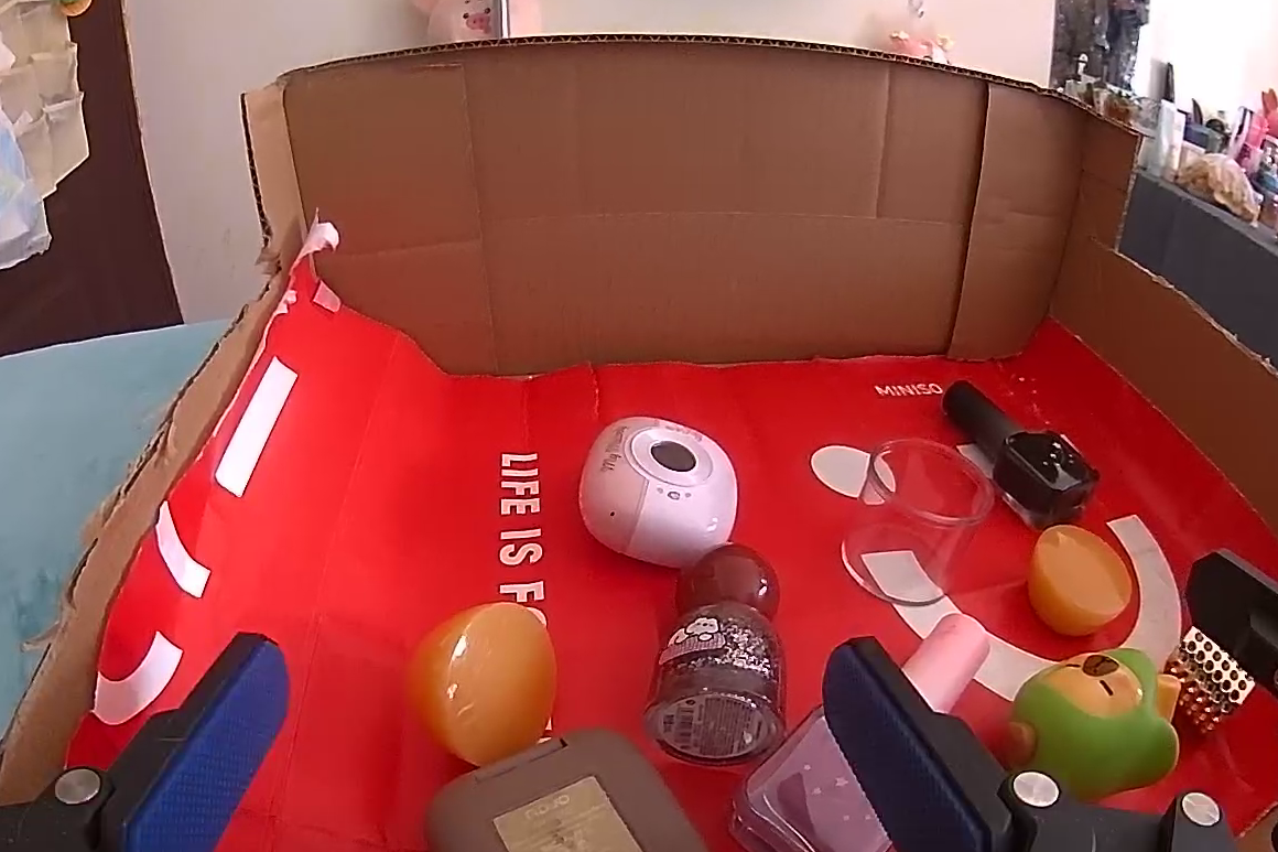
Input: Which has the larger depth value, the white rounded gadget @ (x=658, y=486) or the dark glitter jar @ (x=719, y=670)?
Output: the white rounded gadget
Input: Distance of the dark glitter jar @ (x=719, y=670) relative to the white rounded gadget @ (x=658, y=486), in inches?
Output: approx 2.4 inches
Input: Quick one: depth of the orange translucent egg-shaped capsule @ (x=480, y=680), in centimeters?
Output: The camera is 13.4 centimeters from the orange translucent egg-shaped capsule @ (x=480, y=680).
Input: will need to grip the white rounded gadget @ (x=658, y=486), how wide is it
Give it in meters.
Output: Roughly 0.045 meters.
